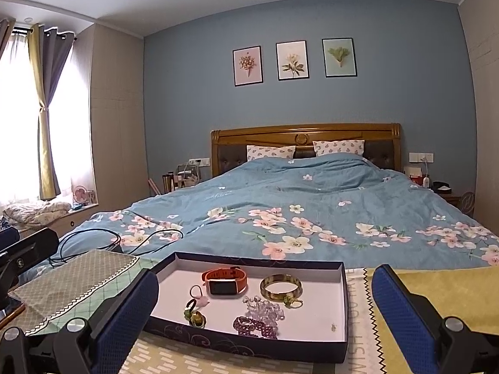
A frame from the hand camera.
Does the orange smartwatch stretch wider than 10 centimetres? Yes or no?
Answer: no
Could you work out the distance between the box near (313, 332) and the orange smartwatch near (220, 280)? Use centimeters.
Answer: approx. 15.7 centimetres
Pick the nearer of the orange smartwatch and the box.
Answer: the box
